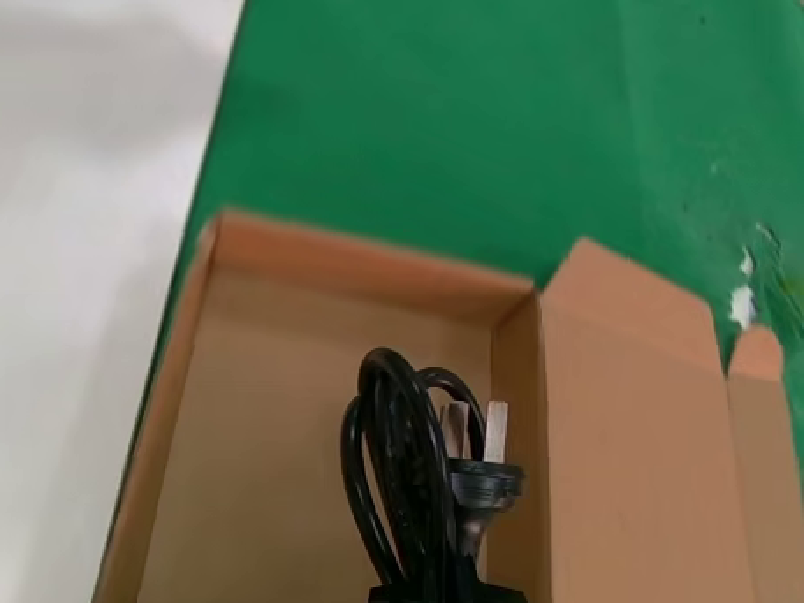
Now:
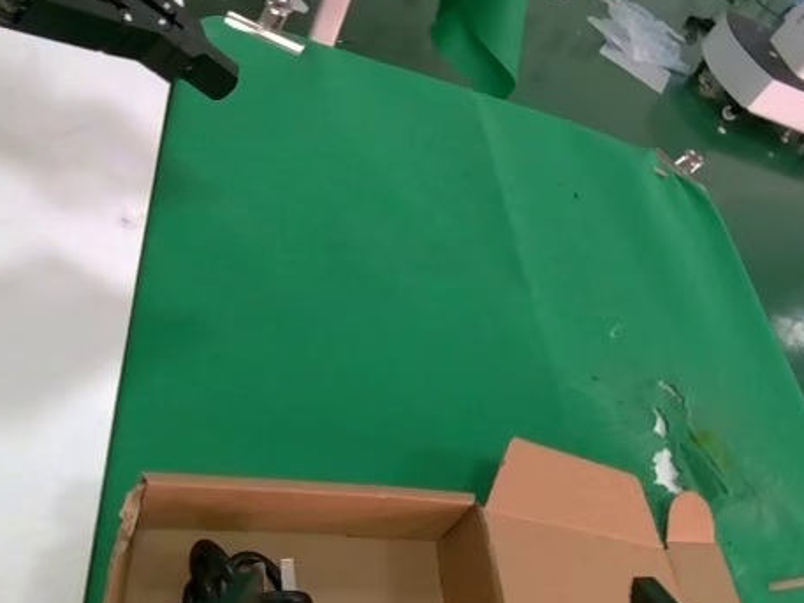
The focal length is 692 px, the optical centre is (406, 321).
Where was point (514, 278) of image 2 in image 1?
[616, 97]
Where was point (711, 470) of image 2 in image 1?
[793, 315]
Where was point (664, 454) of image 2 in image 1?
[745, 292]
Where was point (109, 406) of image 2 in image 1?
[198, 159]
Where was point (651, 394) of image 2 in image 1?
[745, 234]
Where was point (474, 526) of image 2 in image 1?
[529, 313]
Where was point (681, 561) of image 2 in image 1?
[737, 391]
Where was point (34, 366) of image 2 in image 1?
[133, 114]
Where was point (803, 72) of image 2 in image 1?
out of view
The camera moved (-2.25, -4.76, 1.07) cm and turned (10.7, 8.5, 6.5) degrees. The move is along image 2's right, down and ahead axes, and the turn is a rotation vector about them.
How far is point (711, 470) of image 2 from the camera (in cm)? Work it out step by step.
Same point in image 1: (793, 315)
Lens distortion: small
Without the rotation = (793, 315) rotated by (-10.7, -8.5, -6.5) degrees = (675, 405)
Shift in y = 405 - 470 = -65 px
Pixels from centre = 405 - 321 = 84 px
Depth = (focal length · move down - pixels from centre · move ahead) / shift = (692 · (-4.76) - 84 · 1.07) / (-65) = (-3293.92 - 89.88) / (-65) = -3383.8 / (-65) = 52.1 cm
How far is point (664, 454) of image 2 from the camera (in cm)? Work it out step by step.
Same point in image 1: (745, 292)
Lens distortion: small
Without the rotation = (745, 292) rotated by (-10.7, -8.5, -6.5) degrees = (629, 389)
Shift in y = 389 - 454 = -65 px
Pixels from centre = 389 - 321 = 68 px
Depth = (focal length · move down - pixels from centre · move ahead) / shift = (692 · (-4.76) - 68 · 1.07) / (-65) = (-3293.92 - 72.76) / (-65) = -3366.68 / (-65) = 51.8 cm
